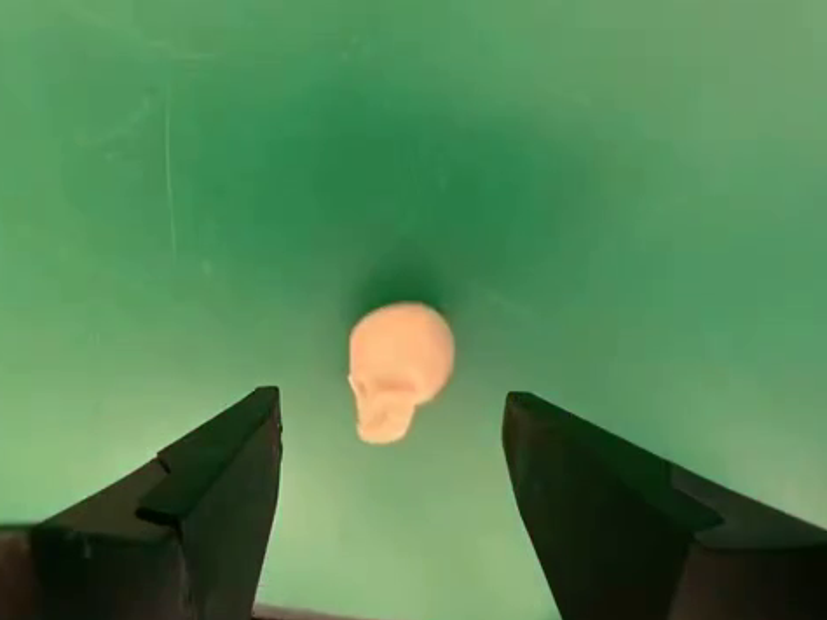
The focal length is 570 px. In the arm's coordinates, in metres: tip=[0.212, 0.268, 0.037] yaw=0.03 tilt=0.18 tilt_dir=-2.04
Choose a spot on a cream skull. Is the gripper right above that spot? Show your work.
Cream skull: at (400, 369)
Spot straight below the gripper: (400, 385)
Error right in the image ≈ -0.001 m
Error up in the image ≈ 0.003 m
Image right, in the arm's axes = (cos(yaw), sin(yaw)) = (cos(0.03), sin(0.03)) = (1.000, 0.030)
Image up, in the arm's axes = (-sin(yaw), cos(yaw)) = (-0.030, 1.000)
Move = error right × image right + error up × image up = -0.001 × (1.000, 0.030) + 0.003 × (-0.030, 1.000) = (-0.001, 0.003) m
Target = tip + move = (0.212, 0.268) + (-0.001, 0.003) = (0.211, 0.271) m
Distance to move = √((-0.001)² + 0.003²) = 0.003 m
Lined up (within 0.02 m)? 0.003 < 0.02, so yes
